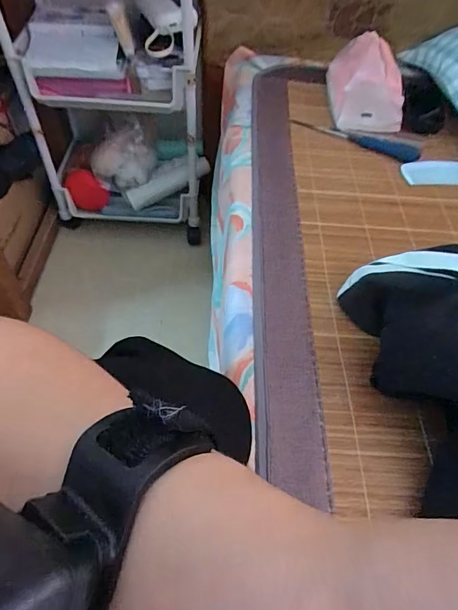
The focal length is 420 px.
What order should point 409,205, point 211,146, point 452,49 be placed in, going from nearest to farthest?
point 409,205 < point 452,49 < point 211,146

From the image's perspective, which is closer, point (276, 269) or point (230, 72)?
point (276, 269)

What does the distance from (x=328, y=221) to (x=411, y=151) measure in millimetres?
198

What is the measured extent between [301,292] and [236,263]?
2.98 inches

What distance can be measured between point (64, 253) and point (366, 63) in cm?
67.7

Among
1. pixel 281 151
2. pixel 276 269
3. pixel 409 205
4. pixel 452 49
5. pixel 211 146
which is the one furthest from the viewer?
pixel 211 146

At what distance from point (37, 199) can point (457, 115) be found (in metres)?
0.734

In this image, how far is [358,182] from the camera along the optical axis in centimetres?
54.5

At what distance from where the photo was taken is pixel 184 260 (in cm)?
90.9

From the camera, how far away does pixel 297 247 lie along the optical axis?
1.523 feet

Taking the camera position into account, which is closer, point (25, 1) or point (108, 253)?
point (25, 1)

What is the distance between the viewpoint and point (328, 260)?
0.461 metres

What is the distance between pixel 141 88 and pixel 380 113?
37.6 centimetres

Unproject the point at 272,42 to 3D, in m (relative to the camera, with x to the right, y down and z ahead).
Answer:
(0.078, -0.472, 0.756)

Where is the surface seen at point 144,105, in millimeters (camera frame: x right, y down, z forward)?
(-139, -326, 687)

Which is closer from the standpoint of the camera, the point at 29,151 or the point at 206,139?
the point at 29,151

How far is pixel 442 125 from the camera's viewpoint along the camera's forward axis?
24.01 inches

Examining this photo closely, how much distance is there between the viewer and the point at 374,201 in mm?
522

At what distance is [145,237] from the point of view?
904mm

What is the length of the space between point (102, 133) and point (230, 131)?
1.199ft

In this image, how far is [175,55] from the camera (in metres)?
0.665

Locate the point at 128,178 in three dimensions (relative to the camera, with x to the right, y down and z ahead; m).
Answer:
(-0.199, -0.250, 0.832)

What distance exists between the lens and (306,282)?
437mm
